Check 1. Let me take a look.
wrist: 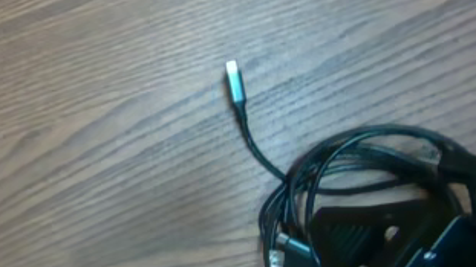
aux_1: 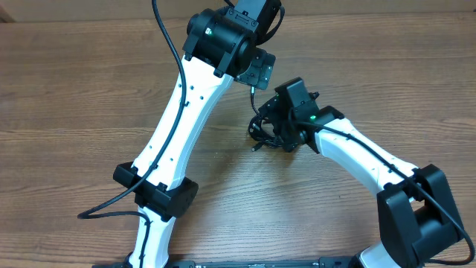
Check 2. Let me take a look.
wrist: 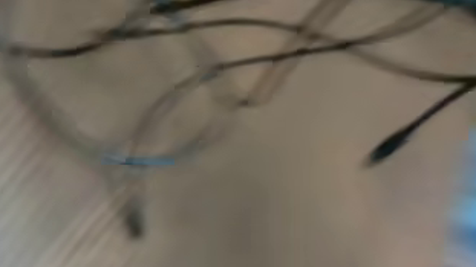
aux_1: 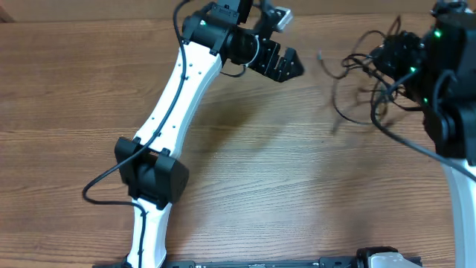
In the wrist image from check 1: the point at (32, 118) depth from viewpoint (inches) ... 14.7
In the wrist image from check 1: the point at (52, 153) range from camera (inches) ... 14.7
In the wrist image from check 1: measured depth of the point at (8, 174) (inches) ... 14.6
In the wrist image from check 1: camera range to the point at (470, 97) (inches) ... 15.0
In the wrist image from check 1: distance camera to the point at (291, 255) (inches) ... 14.5
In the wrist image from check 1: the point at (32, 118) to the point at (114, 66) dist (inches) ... 3.0
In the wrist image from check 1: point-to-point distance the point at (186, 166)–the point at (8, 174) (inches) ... 5.6
